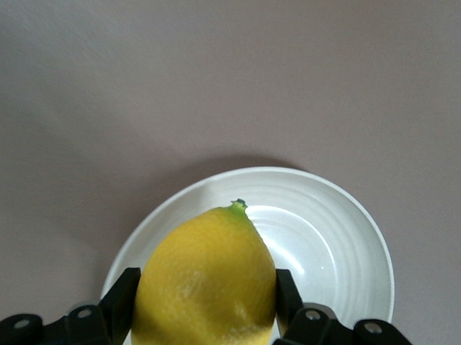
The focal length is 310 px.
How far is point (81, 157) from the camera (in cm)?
18.3
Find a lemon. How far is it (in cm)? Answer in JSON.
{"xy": [205, 298], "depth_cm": 12.3}
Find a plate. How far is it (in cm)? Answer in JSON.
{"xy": [320, 235], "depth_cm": 21.1}
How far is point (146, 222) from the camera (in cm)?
17.6
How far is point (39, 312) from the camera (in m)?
0.187
